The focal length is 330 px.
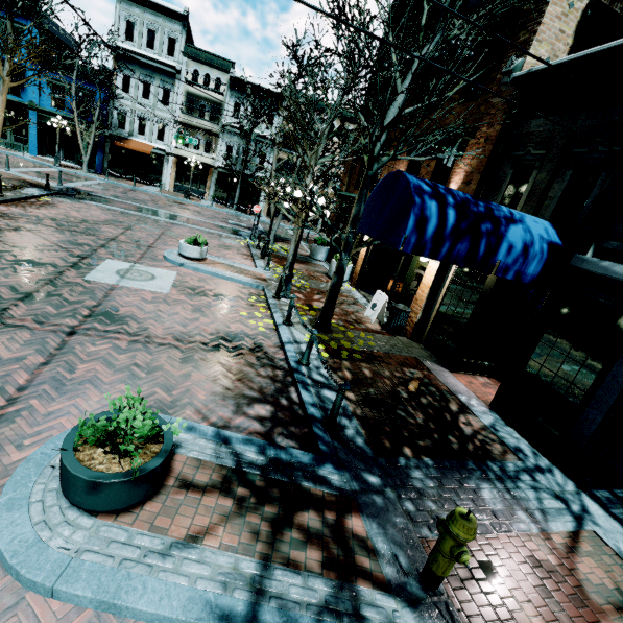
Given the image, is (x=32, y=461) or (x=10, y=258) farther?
(x=10, y=258)

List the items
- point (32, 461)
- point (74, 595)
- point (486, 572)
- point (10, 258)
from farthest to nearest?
point (10, 258)
point (486, 572)
point (32, 461)
point (74, 595)

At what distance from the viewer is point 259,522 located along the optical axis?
3.72m

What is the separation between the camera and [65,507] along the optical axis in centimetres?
326

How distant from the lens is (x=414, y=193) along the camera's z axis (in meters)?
5.42

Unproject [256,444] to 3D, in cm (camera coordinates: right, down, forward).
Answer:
(-78, 186, 473)

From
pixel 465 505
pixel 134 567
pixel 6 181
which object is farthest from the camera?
pixel 6 181

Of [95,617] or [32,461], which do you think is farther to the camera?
[32,461]

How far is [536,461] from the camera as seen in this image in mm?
6332

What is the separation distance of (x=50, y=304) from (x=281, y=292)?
6.09 m

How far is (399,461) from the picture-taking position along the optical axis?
207 inches

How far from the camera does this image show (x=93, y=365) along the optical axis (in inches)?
217

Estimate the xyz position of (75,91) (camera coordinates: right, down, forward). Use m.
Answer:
(-19.65, -18.38, 27.30)

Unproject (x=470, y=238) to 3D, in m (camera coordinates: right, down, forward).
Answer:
(2.72, -1.26, 5.75)

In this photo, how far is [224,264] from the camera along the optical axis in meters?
13.1

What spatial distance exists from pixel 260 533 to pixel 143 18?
37.3m

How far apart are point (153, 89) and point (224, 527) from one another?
3601 centimetres

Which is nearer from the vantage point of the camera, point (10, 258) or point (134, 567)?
point (134, 567)

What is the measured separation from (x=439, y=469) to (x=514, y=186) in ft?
23.6

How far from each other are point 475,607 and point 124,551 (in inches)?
140

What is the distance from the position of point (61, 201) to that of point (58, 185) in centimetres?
488

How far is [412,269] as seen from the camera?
37.3 ft

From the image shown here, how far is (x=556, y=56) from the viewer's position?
814cm
